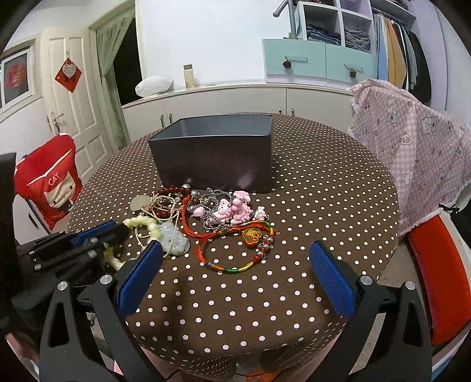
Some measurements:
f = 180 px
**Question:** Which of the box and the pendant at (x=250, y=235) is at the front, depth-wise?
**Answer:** the pendant

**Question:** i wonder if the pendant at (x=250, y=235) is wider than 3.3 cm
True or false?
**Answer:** false

